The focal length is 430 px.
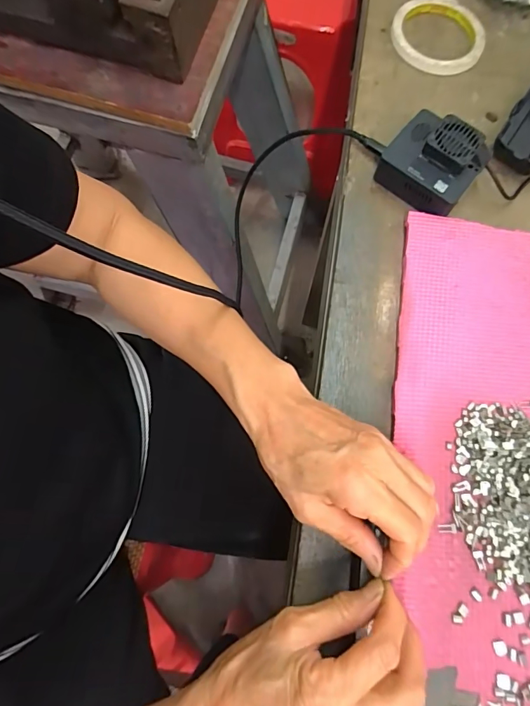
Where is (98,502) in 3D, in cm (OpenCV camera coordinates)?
(-14.3, 12.9, 39.7)

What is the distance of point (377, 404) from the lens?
0.34 metres

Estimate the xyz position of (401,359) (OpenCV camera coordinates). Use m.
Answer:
(0.111, 0.004, 0.336)

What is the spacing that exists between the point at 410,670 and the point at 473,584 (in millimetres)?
86

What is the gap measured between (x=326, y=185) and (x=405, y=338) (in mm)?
850

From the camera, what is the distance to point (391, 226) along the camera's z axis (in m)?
0.37

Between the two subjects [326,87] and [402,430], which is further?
[326,87]

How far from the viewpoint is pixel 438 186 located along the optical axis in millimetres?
348

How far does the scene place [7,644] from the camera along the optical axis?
1.266 feet

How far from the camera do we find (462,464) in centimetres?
31.2

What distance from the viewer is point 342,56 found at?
76.0 cm

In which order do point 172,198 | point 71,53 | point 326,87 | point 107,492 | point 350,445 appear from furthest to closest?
1. point 326,87
2. point 172,198
3. point 71,53
4. point 107,492
5. point 350,445

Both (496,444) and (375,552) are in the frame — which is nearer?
(375,552)

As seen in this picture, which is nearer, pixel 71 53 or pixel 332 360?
pixel 332 360

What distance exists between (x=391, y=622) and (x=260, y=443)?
124mm

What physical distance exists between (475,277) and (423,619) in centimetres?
26.0

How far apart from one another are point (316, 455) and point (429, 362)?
5.45 inches

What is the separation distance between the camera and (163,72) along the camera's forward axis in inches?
17.33

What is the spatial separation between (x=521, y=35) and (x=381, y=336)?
387mm

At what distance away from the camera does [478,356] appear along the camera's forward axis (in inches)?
13.14

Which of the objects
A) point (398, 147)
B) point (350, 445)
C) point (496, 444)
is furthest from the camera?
point (398, 147)

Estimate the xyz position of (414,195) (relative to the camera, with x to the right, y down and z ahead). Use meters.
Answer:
(0.134, -0.141, 0.362)

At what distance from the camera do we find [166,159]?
51.0cm
